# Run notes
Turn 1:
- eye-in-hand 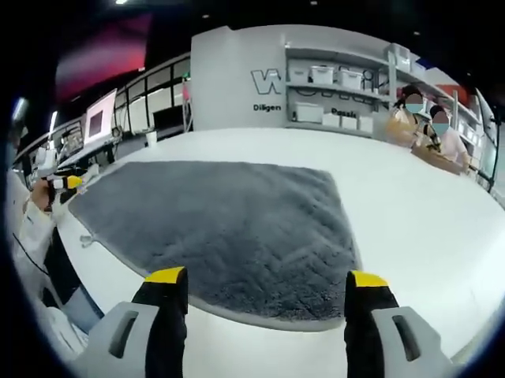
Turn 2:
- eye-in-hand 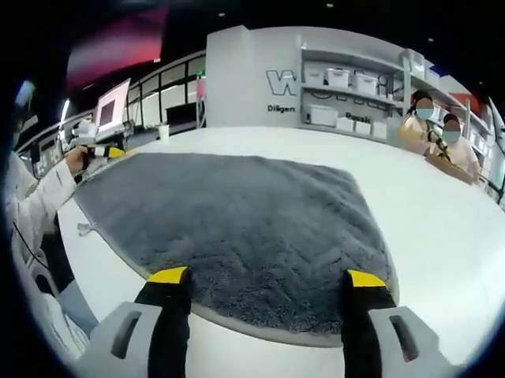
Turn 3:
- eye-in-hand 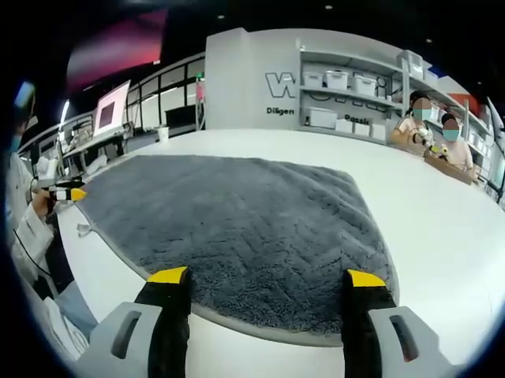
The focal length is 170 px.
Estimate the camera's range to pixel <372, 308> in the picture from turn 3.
0.056 meters
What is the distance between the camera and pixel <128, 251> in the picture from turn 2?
0.123 meters
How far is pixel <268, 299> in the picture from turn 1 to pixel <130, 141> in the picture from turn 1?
2.751 meters
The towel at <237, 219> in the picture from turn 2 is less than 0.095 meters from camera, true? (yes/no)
no
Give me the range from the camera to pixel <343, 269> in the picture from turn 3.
0.115 meters
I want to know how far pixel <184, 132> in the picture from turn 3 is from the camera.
2.566 meters
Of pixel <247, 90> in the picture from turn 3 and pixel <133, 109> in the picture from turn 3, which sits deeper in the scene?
pixel <133, 109> in the picture from turn 3
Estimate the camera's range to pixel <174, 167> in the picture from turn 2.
0.338 meters
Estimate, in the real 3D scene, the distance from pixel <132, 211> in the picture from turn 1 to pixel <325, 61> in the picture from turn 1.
2.988 meters
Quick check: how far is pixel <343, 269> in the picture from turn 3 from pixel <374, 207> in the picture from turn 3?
0.138 meters
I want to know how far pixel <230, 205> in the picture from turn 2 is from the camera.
0.203 meters
